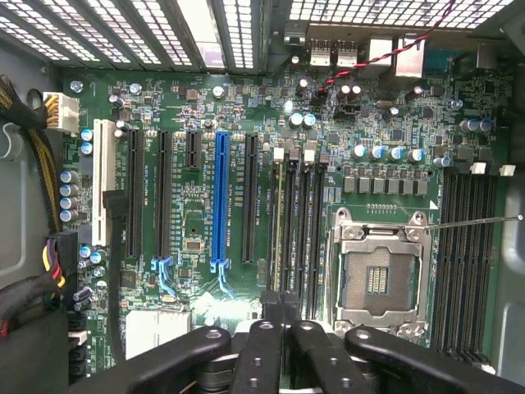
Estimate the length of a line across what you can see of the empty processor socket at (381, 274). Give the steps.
True span ≈ 6.8 cm
Edges: (338, 272), (429, 277)
Span in the image = √((429 - 338)² + (277 - 272)²) = 91 px
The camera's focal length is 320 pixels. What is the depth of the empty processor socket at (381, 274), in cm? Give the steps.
Distance from the camera = focal length · true span / span in the image = 320 · 6.8 / 91 = 23.9 cm
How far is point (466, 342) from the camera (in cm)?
23.8
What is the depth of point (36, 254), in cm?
21.7
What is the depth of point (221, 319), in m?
0.24
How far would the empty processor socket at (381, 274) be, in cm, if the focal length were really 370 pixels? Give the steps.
Distance from the camera = focal length · true span / span in the image = 370 · 6.8 / 91 = 27.6 cm
